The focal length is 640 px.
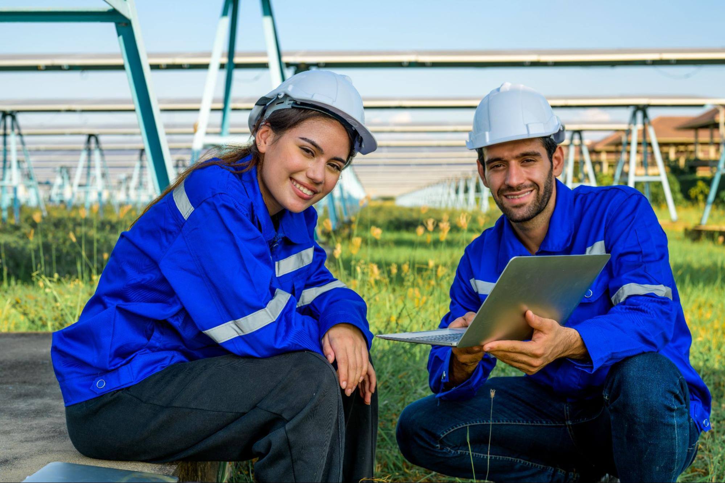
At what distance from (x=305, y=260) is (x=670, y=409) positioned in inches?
44.6

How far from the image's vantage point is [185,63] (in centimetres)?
643

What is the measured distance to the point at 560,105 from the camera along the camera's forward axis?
977cm

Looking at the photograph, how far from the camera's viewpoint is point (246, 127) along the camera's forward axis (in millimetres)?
14094

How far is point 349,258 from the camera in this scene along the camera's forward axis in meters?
5.49

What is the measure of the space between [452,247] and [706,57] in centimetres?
373

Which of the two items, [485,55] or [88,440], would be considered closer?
[88,440]

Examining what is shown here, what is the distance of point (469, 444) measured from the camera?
2.20 meters

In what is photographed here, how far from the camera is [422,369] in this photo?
3.10 meters

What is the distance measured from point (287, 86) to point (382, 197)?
49111 millimetres

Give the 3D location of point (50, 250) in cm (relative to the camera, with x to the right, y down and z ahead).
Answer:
(-290, 9, 593)

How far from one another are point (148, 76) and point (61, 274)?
2897 mm

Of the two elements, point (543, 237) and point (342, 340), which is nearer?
point (342, 340)

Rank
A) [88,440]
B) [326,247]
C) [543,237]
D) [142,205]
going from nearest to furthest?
[88,440], [543,237], [326,247], [142,205]

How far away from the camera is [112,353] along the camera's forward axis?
1.57 metres

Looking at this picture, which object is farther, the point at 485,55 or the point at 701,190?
the point at 701,190

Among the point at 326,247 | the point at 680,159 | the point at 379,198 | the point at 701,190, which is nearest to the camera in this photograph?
the point at 326,247

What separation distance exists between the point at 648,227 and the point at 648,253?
0.10 metres

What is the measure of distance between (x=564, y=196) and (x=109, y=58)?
18.8 feet

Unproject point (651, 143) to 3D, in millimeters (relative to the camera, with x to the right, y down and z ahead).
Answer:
(4603, -1563, 10141)

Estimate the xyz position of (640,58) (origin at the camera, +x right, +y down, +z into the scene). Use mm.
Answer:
(2716, -1794, 6234)

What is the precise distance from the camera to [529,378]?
7.55ft

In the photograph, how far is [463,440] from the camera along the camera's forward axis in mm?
2205
